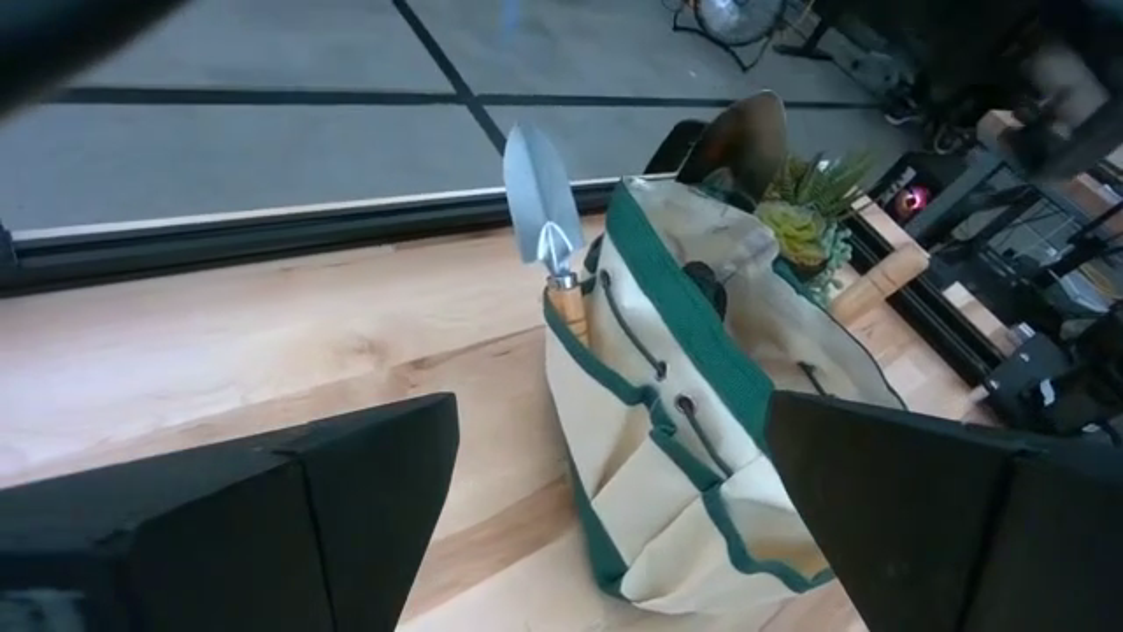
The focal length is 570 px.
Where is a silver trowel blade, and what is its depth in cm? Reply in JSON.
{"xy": [539, 193], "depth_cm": 27.8}
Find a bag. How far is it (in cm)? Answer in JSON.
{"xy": [704, 546], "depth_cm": 24.4}
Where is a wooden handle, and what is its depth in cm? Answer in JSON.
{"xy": [567, 299], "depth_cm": 28.7}
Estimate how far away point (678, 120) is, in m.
2.653
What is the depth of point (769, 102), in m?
0.290
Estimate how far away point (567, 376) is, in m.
0.289
